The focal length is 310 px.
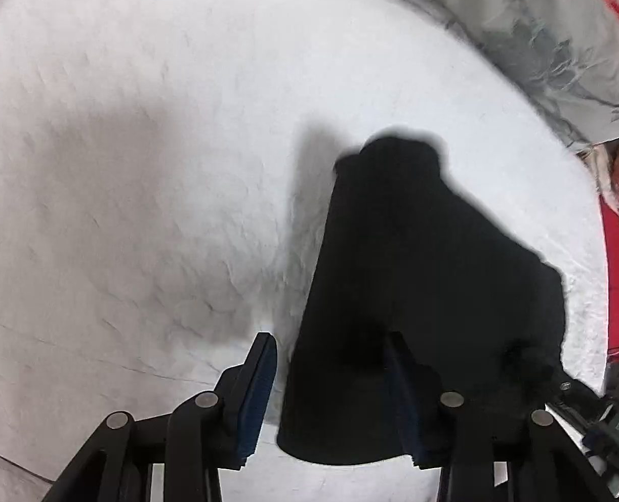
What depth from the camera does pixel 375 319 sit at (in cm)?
14.9

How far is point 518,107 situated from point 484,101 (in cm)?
11.6

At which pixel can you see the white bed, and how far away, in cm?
[116, 181], 12.6 cm

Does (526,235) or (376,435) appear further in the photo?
(526,235)

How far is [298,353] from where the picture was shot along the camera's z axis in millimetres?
142

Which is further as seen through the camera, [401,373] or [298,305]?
[298,305]

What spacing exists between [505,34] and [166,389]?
1.704 feet

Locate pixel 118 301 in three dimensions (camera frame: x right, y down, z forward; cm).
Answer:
(-8.4, 2.1, 11.7)

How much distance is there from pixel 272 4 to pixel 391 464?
1.130 ft

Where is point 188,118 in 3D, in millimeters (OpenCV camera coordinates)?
(-65, -71, 147)

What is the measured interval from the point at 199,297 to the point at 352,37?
0.764 ft

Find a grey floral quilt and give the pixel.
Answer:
(521,19)

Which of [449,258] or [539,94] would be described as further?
[539,94]

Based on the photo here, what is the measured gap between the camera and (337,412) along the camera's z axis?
13.7 cm

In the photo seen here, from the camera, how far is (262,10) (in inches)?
7.29

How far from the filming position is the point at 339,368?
14.0 cm

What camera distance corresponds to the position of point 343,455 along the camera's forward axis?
137mm

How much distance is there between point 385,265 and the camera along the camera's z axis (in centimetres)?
15.6

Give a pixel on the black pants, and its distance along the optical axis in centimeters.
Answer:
(419, 282), 16.4 centimeters

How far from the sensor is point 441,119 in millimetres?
235
